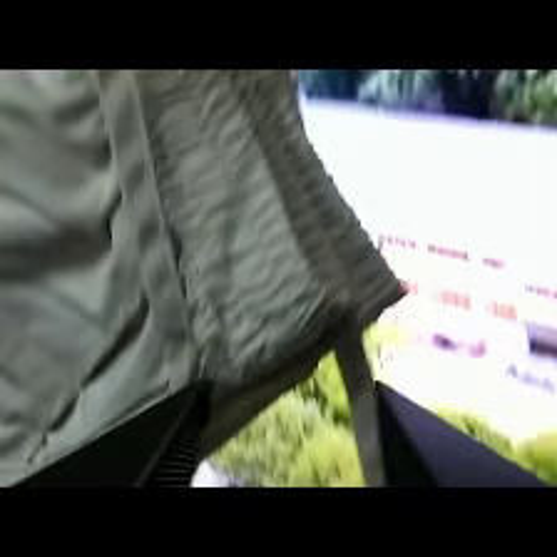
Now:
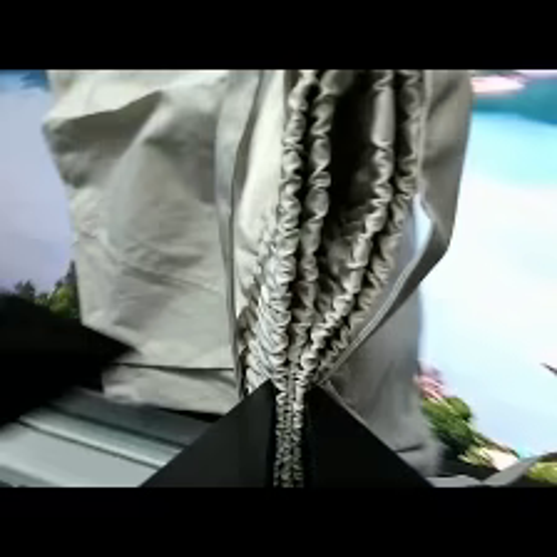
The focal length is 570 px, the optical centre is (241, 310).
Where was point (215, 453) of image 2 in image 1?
on the gripper
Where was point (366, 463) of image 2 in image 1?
on the gripper
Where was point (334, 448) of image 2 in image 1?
on the gripper
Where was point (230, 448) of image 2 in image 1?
on the gripper
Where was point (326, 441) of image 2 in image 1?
on the gripper
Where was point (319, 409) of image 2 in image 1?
on the gripper
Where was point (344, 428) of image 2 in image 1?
on the gripper
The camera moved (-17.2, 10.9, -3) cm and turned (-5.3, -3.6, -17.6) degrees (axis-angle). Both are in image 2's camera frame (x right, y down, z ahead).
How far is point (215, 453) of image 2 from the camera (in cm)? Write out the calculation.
Match in image 1: it moves with the camera, so can't triangulate
Depth by eye ≈ 11.6 cm
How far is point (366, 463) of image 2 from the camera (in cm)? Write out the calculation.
Match in image 1: it moves with the camera, so can't triangulate
Depth by eye ≈ 11.2 cm
